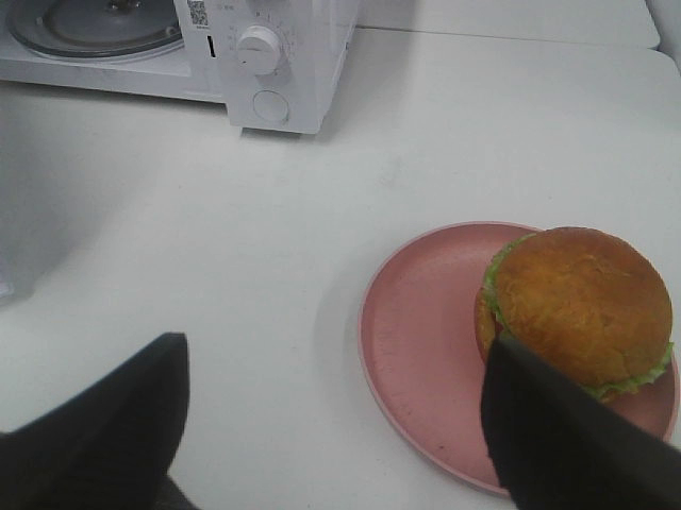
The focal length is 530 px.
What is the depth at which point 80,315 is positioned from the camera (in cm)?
40.6

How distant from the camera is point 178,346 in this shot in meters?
0.112

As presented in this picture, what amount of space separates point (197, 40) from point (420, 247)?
0.849ft

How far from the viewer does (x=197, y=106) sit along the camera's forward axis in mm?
574

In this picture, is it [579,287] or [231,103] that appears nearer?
[579,287]

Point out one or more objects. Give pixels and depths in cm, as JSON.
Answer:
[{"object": "pink plate", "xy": [426, 340], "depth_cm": 38.1}, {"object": "burger", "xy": [580, 308], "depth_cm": 27.9}]

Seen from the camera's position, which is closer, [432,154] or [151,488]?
[151,488]

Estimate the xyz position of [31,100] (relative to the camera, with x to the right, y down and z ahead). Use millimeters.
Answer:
(-337, -147, 585)

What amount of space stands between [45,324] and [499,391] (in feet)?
1.252

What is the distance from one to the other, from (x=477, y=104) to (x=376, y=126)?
113 mm

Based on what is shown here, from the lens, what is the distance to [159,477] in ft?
0.329

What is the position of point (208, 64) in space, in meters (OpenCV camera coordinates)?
(-0.118, -0.152, 0.474)

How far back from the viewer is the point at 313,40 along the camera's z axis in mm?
443

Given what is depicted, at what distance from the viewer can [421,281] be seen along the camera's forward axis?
1.349 ft

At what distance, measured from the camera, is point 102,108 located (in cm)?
57.3

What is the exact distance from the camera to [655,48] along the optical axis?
0.647m

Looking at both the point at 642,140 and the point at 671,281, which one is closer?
the point at 671,281

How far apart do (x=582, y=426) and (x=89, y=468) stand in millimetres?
75
